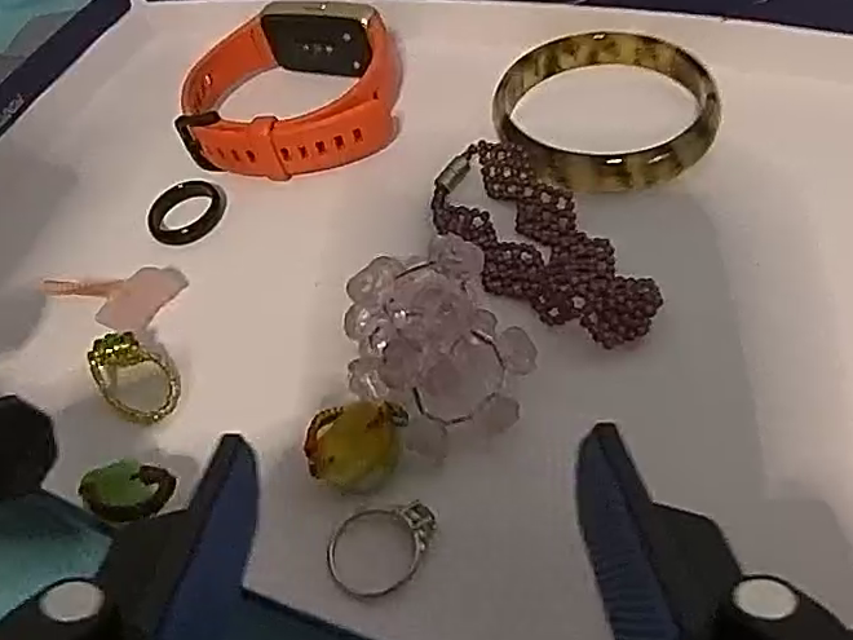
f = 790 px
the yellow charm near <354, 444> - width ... 1.9 cm.
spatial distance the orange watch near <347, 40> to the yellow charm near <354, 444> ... 13.5 cm.
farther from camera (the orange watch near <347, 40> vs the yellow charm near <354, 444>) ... The orange watch.
